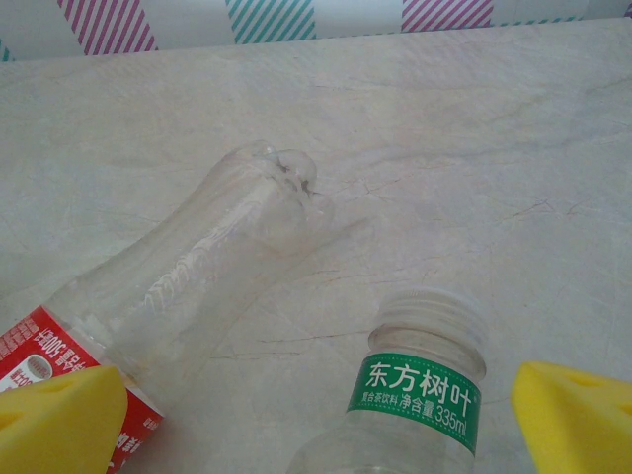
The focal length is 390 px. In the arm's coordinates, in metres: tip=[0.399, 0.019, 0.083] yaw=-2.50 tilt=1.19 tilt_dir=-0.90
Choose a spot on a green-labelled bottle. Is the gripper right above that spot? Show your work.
Green-labelled bottle: at (420, 389)
Spot straight below the gripper: (325, 423)
Error right in the image ≈ 0.028 m
Error up in the image ≈ 0.005 m
Image right, in the arm's axes = (cos(yaw), sin(yaw)) = (cos(-2.50), sin(-2.50)) = (-0.801, -0.598)
Image up, in the arm's axes = (-sin(yaw), cos(yaw)) = (0.598, -0.801)
Move = error right × image right + error up × image up = 0.028 × (-0.801, -0.598) + 0.005 × (0.598, -0.801) = (-0.019, -0.021) m
Goal = tip + move = (0.399, 0.019) + (-0.019, -0.021) = (0.380, -0.002) m
Distance to move = √((-0.019)² + (-0.021)²) = 0.028 m
Lined up (within 0.02 m)? 0.028 ≥ 0.02, so no
